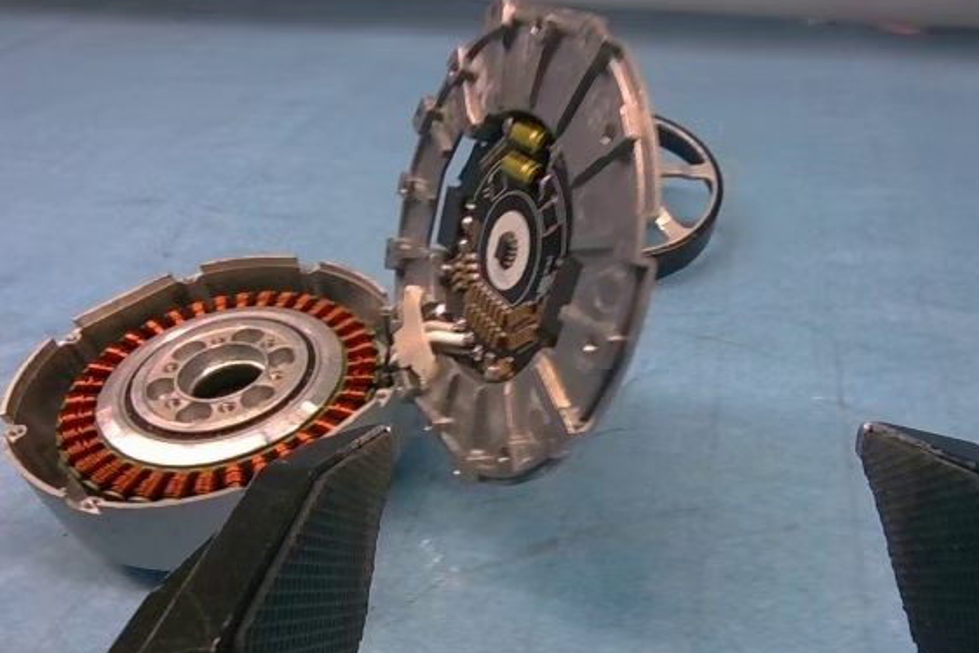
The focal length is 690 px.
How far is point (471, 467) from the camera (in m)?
0.146
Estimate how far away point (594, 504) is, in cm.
18.8
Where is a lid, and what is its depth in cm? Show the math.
Pixel: (525, 272)
Edge pixels: (478, 478), (571, 10)
Size in the image = √((571 - 478)² + (478 - 10)²) = 477 px
True size ≈ 9.3 cm
Distance from the camera = focal length × true size / size in the image = 690 × 9.3 / 477 = 13.5 cm
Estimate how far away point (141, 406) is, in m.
0.173
